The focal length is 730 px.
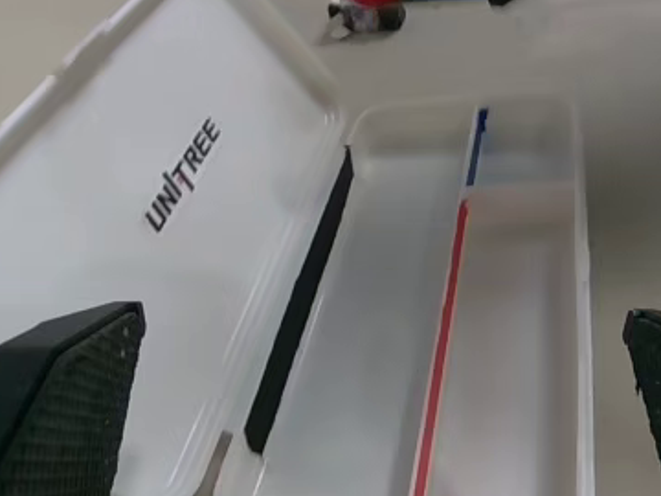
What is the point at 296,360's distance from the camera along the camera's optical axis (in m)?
0.218

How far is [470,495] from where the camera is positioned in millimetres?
173

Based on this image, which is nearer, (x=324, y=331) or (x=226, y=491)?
(x=226, y=491)

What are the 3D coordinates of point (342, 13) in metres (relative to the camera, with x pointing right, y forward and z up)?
(0.006, 0.389, 0.123)

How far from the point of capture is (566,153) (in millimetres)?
264

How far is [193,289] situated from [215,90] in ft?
0.257

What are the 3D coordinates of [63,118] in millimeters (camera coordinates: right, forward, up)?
(-70, 193, 34)

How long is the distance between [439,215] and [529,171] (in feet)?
0.125

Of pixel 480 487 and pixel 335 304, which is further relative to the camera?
pixel 335 304

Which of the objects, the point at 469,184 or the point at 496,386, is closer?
the point at 496,386

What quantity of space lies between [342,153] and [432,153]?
36 millimetres

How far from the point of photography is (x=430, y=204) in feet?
0.861

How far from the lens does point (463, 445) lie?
0.602 feet

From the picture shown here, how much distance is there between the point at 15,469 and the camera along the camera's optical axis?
0.064m

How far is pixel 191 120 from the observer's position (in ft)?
0.764

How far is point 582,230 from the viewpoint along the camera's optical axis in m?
0.220

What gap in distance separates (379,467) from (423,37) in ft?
0.814

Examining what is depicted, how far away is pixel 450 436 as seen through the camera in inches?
7.35

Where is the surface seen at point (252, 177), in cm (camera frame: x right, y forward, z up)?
(-2.6, 24.4, 2.3)

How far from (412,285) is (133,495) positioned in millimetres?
110

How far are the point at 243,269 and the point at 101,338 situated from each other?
13.6 cm
